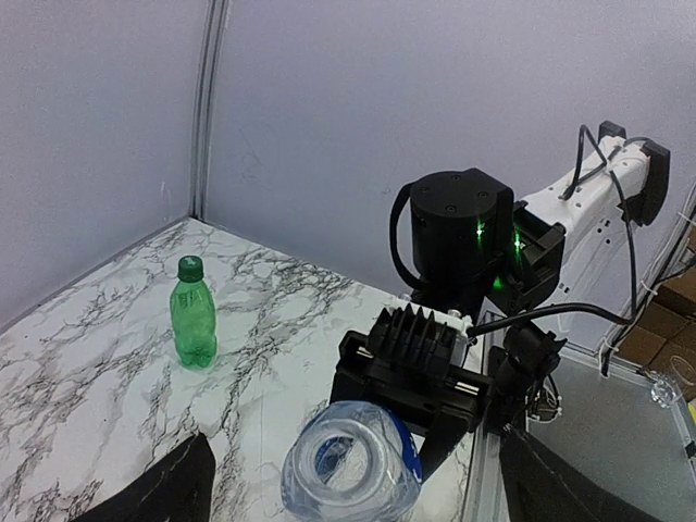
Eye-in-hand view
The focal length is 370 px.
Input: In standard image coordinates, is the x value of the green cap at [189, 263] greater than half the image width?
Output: no
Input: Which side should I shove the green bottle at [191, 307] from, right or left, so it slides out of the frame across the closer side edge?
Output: right
